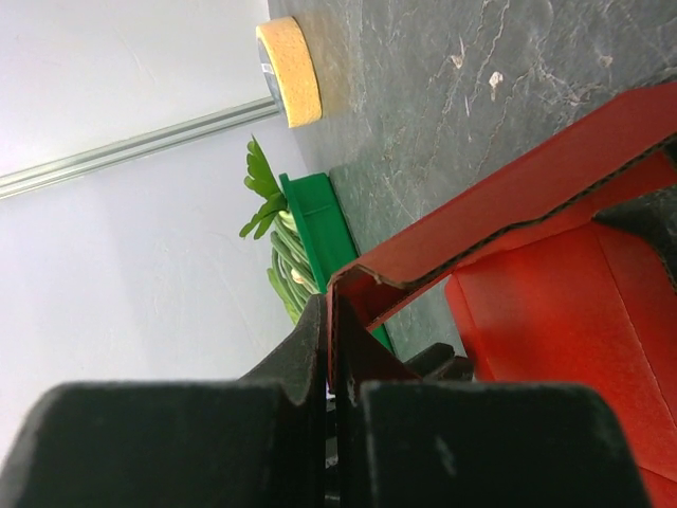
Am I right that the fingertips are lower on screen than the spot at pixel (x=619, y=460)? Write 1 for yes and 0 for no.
0
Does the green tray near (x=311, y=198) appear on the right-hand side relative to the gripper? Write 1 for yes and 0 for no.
0
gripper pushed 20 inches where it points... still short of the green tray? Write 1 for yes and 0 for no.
0
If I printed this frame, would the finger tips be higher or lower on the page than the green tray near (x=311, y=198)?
lower
